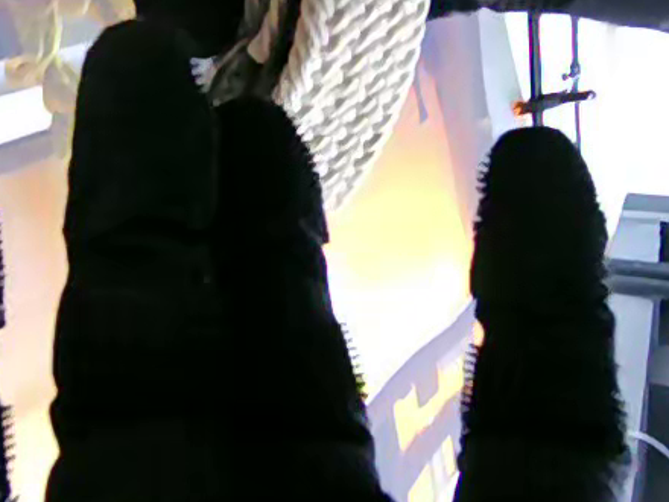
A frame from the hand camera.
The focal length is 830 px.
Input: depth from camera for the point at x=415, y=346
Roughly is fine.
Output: 0.96m
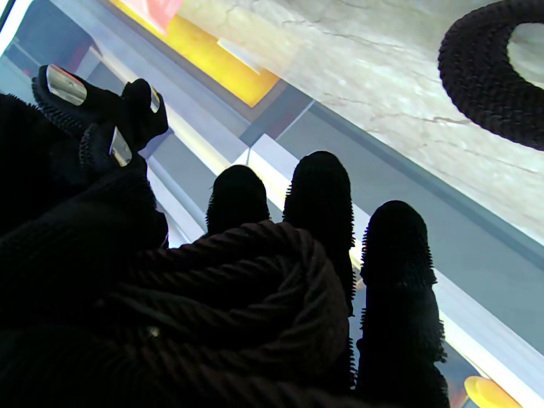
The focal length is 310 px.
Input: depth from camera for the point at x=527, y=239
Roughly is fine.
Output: 0.35m
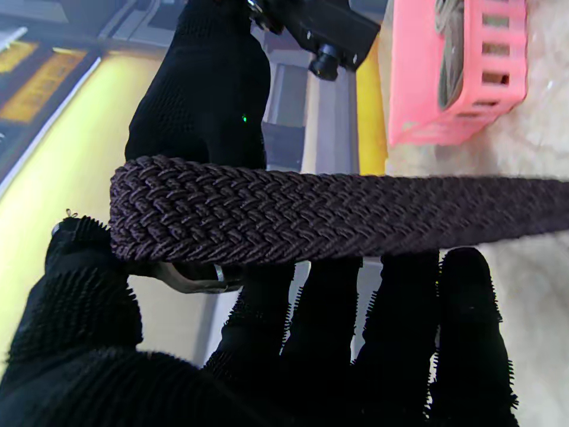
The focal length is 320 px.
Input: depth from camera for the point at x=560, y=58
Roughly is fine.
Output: 0.22m
